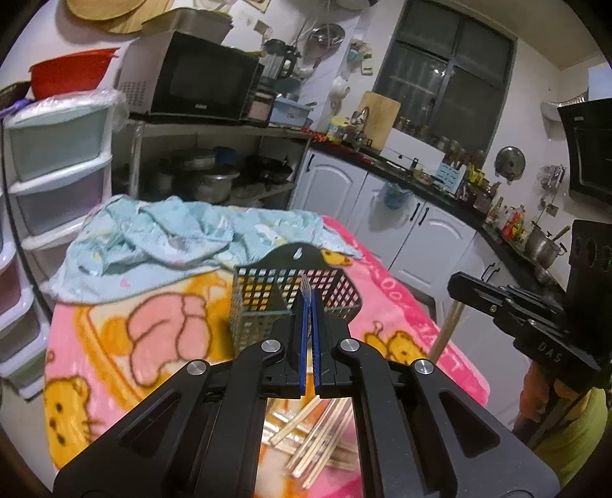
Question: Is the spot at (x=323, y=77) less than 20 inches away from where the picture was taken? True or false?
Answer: false

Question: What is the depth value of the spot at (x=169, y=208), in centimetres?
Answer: I'd say 47.9 centimetres.

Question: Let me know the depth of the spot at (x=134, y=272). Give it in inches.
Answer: 13.7 inches, roughly.

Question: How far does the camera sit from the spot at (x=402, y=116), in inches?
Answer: Approximately 67.2 inches.

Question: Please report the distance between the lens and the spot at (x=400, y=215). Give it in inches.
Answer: 55.4 inches from the camera.

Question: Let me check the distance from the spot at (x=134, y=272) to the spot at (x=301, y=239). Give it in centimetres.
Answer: Roughly 40.9 centimetres.

